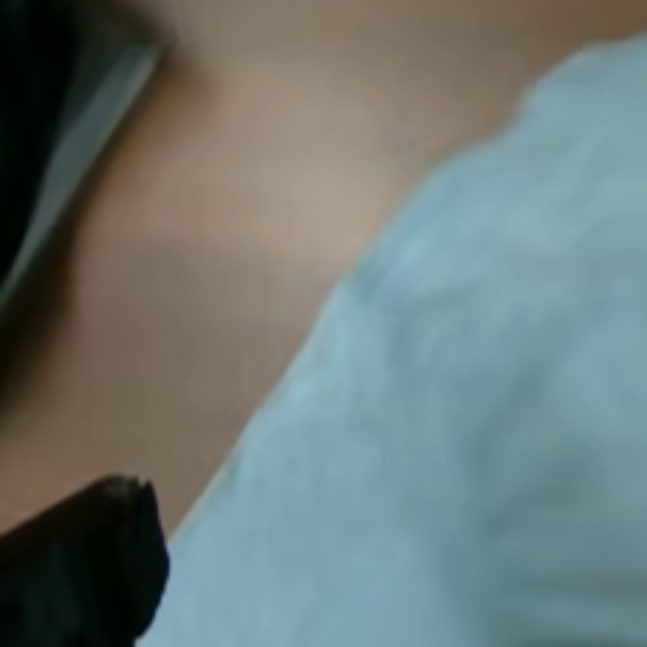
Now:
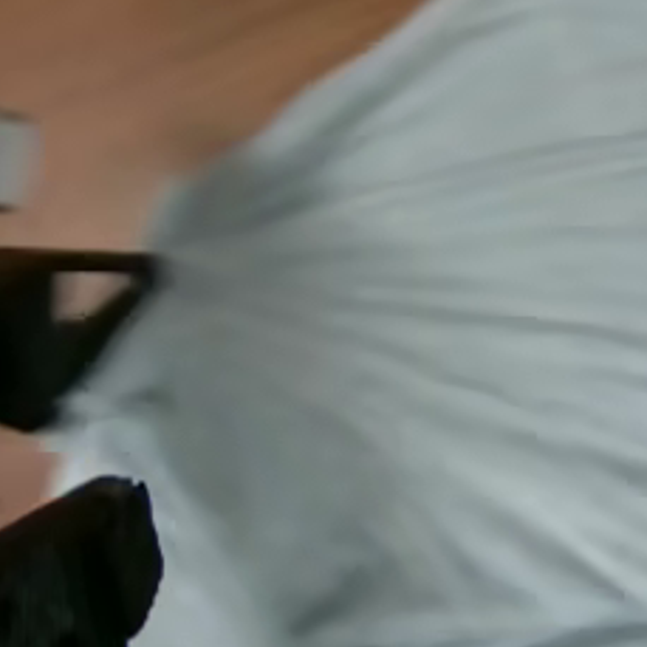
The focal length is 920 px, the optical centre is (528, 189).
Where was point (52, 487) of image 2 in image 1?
[284, 351]
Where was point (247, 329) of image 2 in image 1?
[568, 277]
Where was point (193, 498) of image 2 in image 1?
[442, 438]
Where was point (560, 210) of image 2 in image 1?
out of view
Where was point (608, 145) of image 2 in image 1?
out of view
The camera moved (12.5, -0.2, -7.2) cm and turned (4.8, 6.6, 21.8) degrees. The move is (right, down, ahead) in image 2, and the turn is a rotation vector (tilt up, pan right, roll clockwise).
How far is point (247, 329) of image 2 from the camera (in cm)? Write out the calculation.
Same point in image 1: (568, 277)
Lens distortion: small
With the camera's turn undone = (568, 277) rotated by (-4.8, -6.6, -21.8) degrees = (509, 352)
Parallax in x = 509 - 247 = 262 px
Pixels from centre = 509 - 528 = -19 px
Depth = (focal length * move right - pixels from centre * move ahead) / parallax = (920 * 12.5 - (-19) * (-7.2)) / 262 = (11500 - 136.8) / 262 = 11363.2 / 262 = 43.4 cm
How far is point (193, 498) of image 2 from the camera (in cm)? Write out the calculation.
Same point in image 1: (442, 438)
Lens distortion: small
With the camera's turn undone = (442, 438) rotated by (-4.8, -6.6, -21.8) degrees = (450, 560)
Parallax in x = 450 - 193 = 257 px
Pixels from centre = 450 - 528 = -78 px
Depth = (focal length * move right - pixels from centre * move ahead) / parallax = (920 * 12.5 - (-78) * (-7.2)) / 257 = (11500 - 561.6) / 257 = 10938.4 / 257 = 42.6 cm
